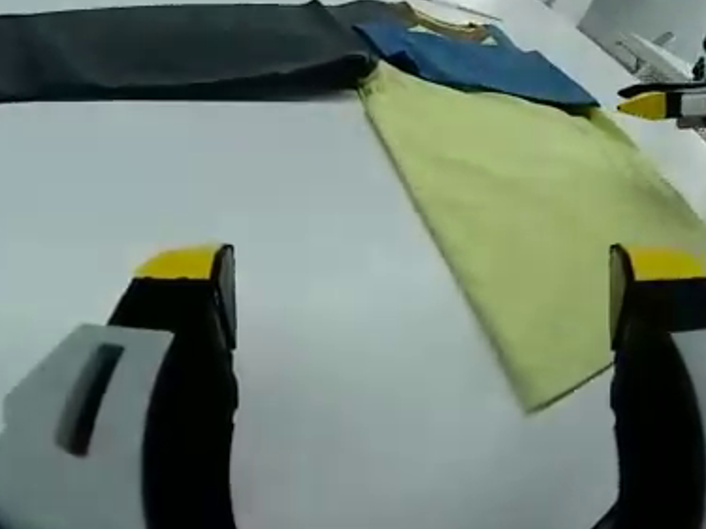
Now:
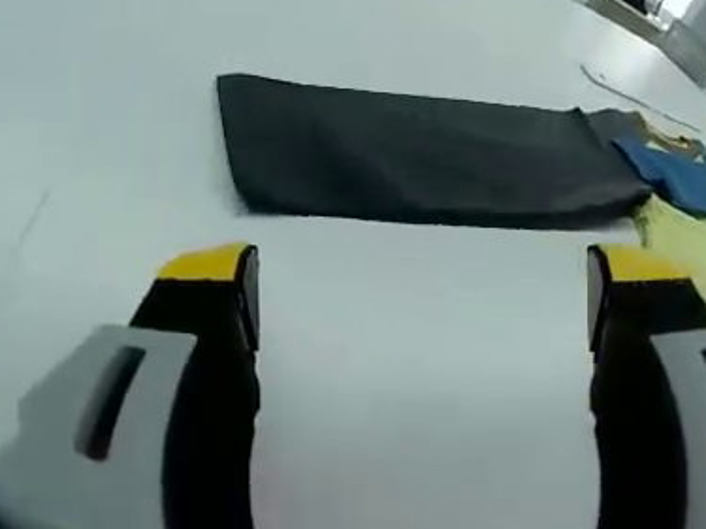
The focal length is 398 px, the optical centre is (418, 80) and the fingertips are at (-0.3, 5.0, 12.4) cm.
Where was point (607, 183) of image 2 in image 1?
[318, 57]
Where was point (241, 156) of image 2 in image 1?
out of view
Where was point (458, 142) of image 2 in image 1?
[176, 37]
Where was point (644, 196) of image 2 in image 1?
[364, 65]
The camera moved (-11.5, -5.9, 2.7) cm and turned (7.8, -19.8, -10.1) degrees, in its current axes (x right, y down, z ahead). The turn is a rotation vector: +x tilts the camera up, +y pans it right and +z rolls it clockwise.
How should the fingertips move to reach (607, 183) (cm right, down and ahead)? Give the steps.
Same point in image 1: (318, 57)
Lens distortion: too large to triangulate
Depth ≈ 27.7 cm
Right of the camera ≈ 14.7 cm
Down from the camera ≈ 8.0 cm
Offset = (right, down, depth) - fingertips = (14.7, 8.0, 27.7) - (-0.3, 5.0, 12.4) = (15.0, 3.0, 15.3) cm
Would closing now pinch that exact spot? no
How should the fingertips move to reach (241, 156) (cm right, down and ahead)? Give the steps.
Same point in image 1: out of view, so can't triangulate
Depth ≈ 16.8 cm
Right of the camera ≈ -8.1 cm
Down from the camera ≈ 3.5 cm
Offset = (right, down, depth) - fingertips = (-8.1, 3.5, 16.8) - (-0.3, 5.0, 12.4) = (-7.8, -1.5, 4.4) cm
Would closing now pinch that exact spot? no
